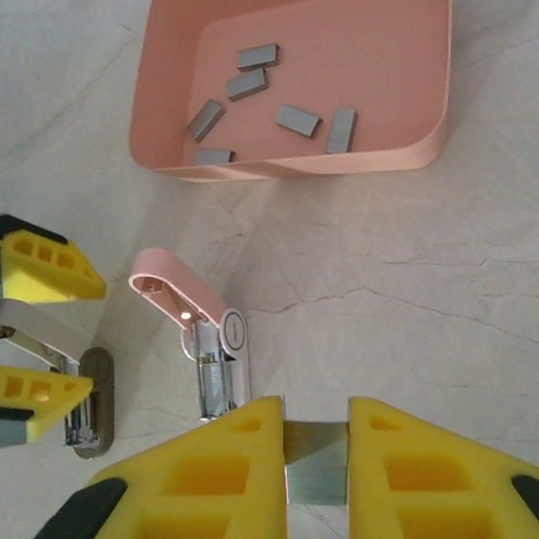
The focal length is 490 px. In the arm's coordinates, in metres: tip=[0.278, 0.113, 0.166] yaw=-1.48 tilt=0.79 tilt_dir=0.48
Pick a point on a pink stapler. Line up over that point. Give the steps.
Pink stapler: pixel (214, 337)
Where the gripper would land: (313, 426)
Offset right in the picture ≈ -0.110 m
Offset up in the picture ≈ 0.029 m
Picture right, in the arm's axes = (cos(yaw), sin(yaw)) = (cos(-1.48), sin(-1.48)) = (0.091, -0.996)
Picture up, in the arm's axes = (-sin(yaw), cos(yaw)) = (0.996, 0.091)
Move = offset right * picture right + offset up * picture up = -0.110 * (0.091, -0.996) + 0.029 * (0.996, 0.091) = (0.019, 0.112) m
Goal = tip + move = (0.278, 0.113) + (0.019, 0.112) = (0.297, 0.225) m
Length of the move = sqrt(0.019^2 + 0.112^2) = 0.114 m
Lined up before the move (within 0.02 m)? 0.114 >= 0.02, so no
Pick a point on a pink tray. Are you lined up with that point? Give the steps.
Pink tray: pixel (357, 14)
Where the gripper would land: (313, 426)
Offset right in the picture ≈ -0.026 m (as if seen from straight overhead; perspective puts the point's pixel right of the landing spot)
Offset up in the picture ≈ 0.215 m
Picture right, in the arm's axes = (cos(yaw), sin(yaw)) = (cos(-1.48), sin(-1.48)) = (0.091, -0.996)
Picture up, in the arm's axes = (-sin(yaw), cos(yaw)) = (0.996, 0.091)
Move = offset right * picture right + offset up * picture up = -0.026 * (0.091, -0.996) + 0.215 * (0.996, 0.091) = (0.212, 0.045) m
Goal = tip + move = (0.278, 0.113) + (0.212, 0.045) = (0.490, 0.158) m
Length of the move = sqrt(0.212^2 + 0.045^2) = 0.217 m
Lined up (within 0.02 m)? 0.217 >= 0.02, so no
